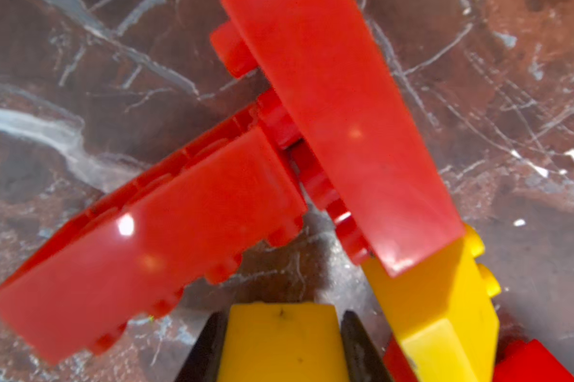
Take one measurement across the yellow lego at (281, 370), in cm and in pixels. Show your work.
True span ≈ 2.9 cm
Edge pixels: (219, 370), (347, 370)
Span in pixels = 347 − 219 = 128 px
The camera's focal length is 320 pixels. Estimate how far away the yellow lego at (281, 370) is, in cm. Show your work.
Depth = focal length × true span ÷ span in pixels = 320 × 2.9 ÷ 128 = 7.2 cm
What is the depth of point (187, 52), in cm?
8.4
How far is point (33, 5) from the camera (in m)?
0.08
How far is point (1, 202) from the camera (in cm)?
9.0
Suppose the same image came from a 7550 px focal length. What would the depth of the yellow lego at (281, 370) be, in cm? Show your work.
Depth = focal length × true span ÷ span in pixels = 7550 × 2.9 ÷ 128 = 171.1 cm
